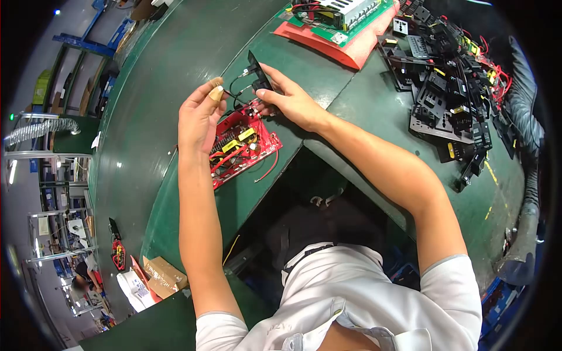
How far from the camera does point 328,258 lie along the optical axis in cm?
37.8

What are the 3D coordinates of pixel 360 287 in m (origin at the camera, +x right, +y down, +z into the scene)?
(0.133, 0.174, 0.226)

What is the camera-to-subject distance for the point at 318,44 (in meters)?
0.314

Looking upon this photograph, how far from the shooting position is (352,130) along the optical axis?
25.1 centimetres

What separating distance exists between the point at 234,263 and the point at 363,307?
20.91 inches

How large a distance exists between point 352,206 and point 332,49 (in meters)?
0.422

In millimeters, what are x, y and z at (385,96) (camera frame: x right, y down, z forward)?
(213, -163, 280)

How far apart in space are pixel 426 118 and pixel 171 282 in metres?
0.757

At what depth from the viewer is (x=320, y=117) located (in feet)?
0.882

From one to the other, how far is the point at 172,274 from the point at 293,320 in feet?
1.434

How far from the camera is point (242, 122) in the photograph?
36.6cm

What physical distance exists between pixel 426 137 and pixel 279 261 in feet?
1.600

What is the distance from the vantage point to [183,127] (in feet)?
0.806

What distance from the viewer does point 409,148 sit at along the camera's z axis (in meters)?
0.270

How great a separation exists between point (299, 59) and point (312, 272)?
1.583 ft

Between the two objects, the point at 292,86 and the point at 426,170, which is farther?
the point at 292,86

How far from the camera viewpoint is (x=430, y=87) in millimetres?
202

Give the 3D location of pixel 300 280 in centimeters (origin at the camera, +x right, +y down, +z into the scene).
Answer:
(5.4, 24.0, 37.3)

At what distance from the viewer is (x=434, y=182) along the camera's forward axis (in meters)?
0.191
